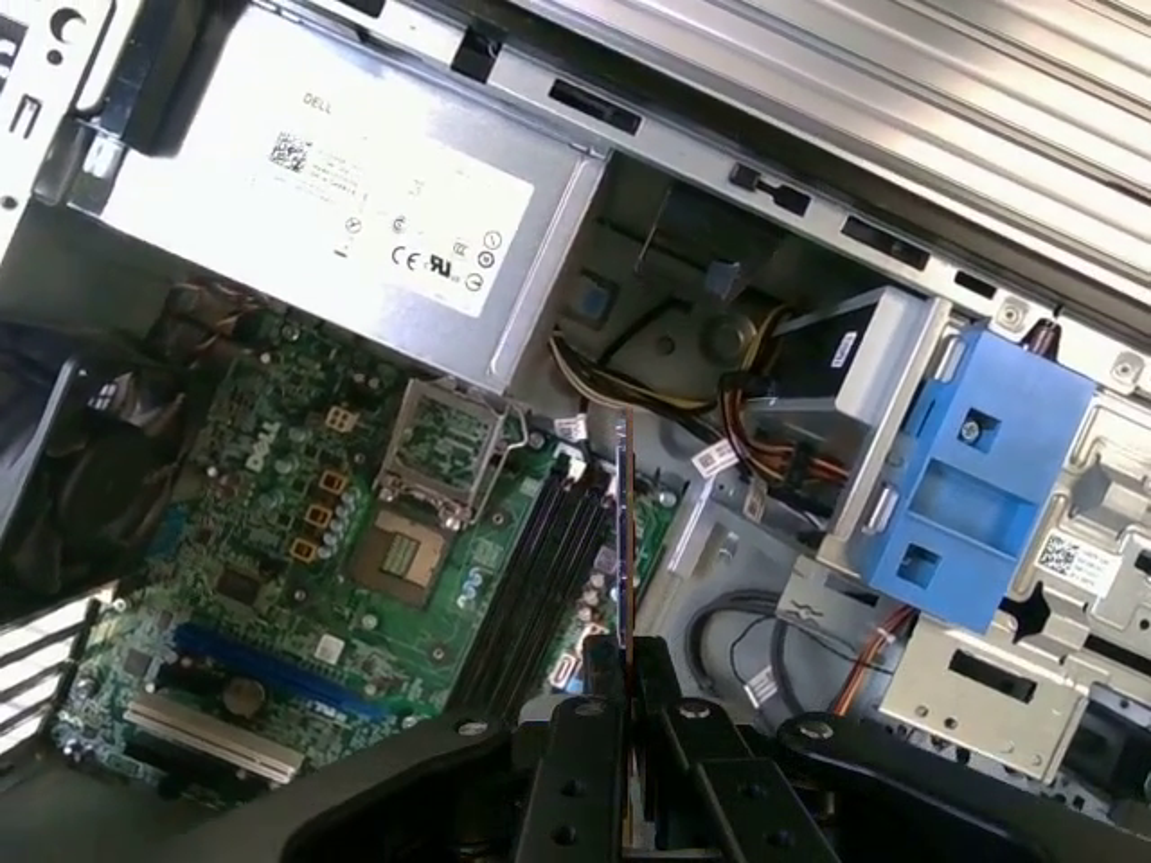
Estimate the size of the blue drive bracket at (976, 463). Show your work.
Physical size ≈ 8.1 cm
Endpoints: (912, 604), (1027, 352)
Apparent size = √((1027 − 912)² + (604 − 352)²) = 277 px
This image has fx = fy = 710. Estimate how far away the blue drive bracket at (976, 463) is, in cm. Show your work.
Depth = focal length × physical size / apparent size = 710 × 8.1 / 277 = 20.8 cm
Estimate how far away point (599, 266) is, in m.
0.363
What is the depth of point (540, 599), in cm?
35.4
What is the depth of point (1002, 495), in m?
0.213
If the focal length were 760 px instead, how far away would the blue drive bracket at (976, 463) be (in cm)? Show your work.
Depth = focal length × physical size / apparent size = 760 × 8.1 / 277 = 22.2 cm
